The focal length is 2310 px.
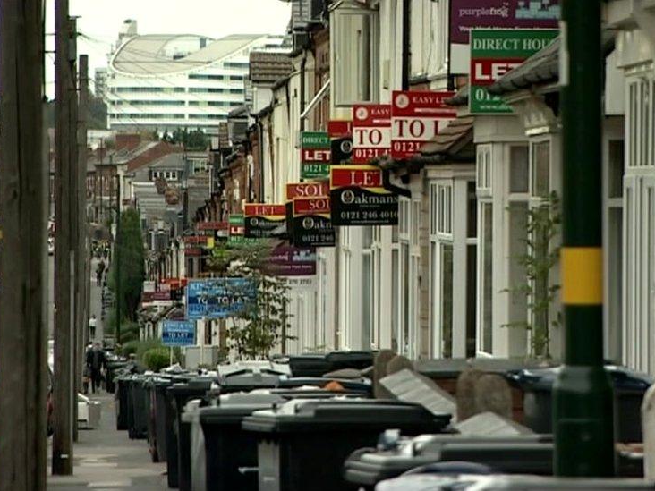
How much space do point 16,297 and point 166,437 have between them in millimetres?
11536

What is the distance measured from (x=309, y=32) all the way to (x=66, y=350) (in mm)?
14002

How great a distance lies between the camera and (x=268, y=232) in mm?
50695

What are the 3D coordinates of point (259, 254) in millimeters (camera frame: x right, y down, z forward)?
(-1428, 189, 48758)

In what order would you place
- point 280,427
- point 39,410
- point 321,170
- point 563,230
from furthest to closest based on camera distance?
point 321,170 > point 39,410 > point 280,427 > point 563,230

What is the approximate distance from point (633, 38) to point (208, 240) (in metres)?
58.2

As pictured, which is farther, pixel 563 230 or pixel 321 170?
pixel 321 170

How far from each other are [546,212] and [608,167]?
1.06 meters

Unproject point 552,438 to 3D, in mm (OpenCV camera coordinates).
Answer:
(1101, 946, 11283)

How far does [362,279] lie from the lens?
40.8 m

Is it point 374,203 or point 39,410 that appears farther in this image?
point 374,203

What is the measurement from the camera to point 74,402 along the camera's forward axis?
44965mm

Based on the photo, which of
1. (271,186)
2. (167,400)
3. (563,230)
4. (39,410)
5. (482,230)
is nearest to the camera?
(563,230)

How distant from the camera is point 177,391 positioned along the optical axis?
90.6ft

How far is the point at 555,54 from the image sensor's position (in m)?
21.0

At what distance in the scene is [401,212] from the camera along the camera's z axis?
3399 centimetres

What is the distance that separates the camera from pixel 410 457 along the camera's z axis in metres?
10.9

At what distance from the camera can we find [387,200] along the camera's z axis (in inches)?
1348

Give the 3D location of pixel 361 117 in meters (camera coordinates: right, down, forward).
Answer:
(0.49, -1.82, 32.84)

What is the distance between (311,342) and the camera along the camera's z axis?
49940mm

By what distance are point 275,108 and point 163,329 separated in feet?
29.3

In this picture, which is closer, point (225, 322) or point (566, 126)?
point (566, 126)

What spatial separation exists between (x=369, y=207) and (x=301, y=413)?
66.6 feet
